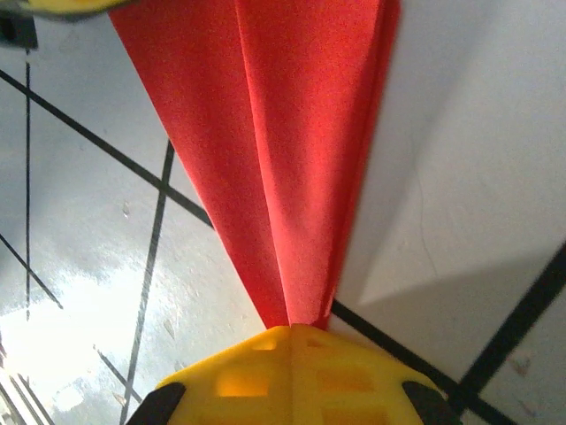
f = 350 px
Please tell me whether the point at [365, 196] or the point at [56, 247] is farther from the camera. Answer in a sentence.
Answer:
The point at [56, 247] is further away.
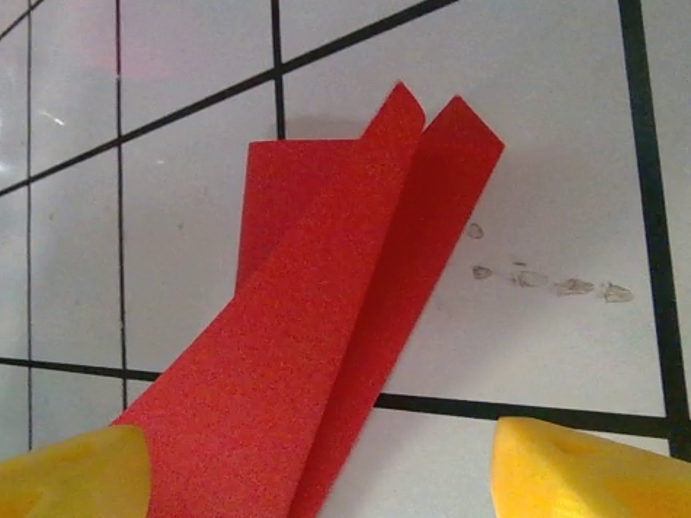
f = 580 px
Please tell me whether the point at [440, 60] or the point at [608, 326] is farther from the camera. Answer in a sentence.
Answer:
The point at [440, 60] is further away.
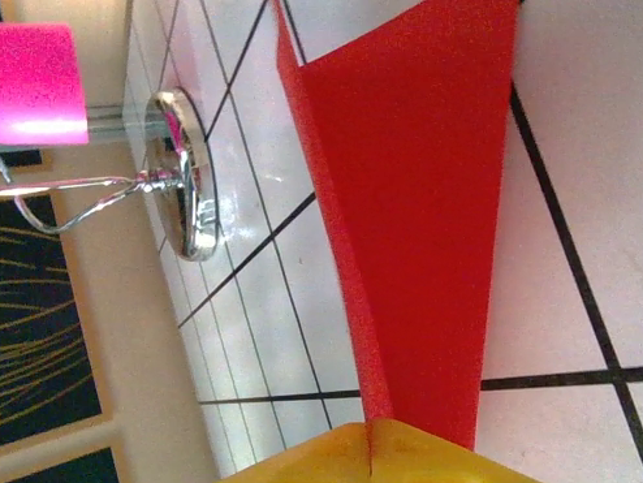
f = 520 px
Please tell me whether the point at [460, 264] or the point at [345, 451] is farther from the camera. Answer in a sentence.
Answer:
The point at [460, 264] is further away.
